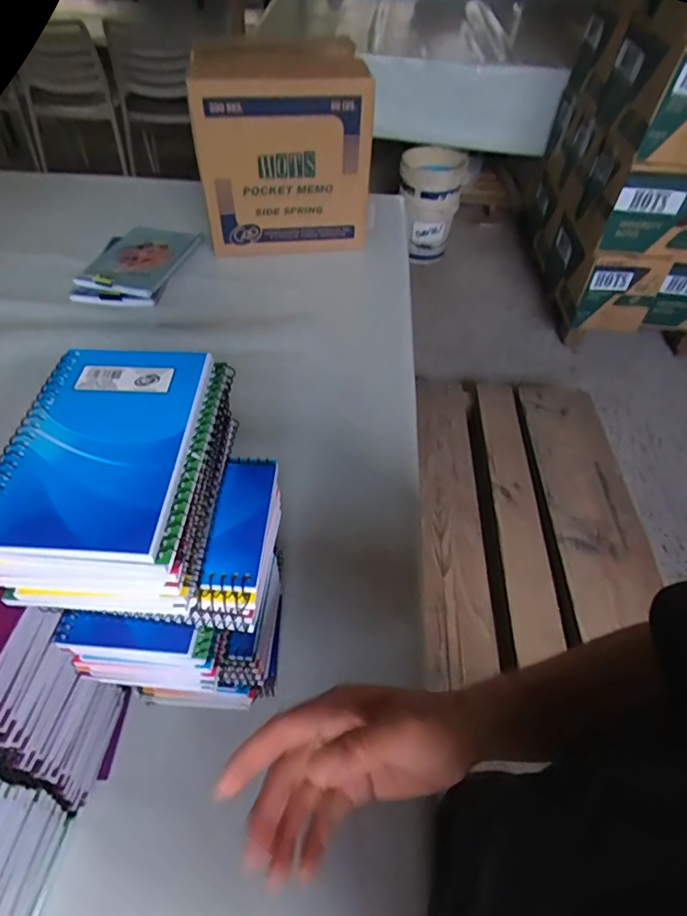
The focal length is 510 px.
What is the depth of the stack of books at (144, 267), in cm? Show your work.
Opposite edges: (70, 297), (201, 234)
Actual size ≈ 27.7 cm
Size in pixels = √((201 − 70)² + (297 − 234)²) = 145 px
Distance from the camera = focal length × actual size / size in pixels = 510 × 27.7 / 145 = 97.4 cm
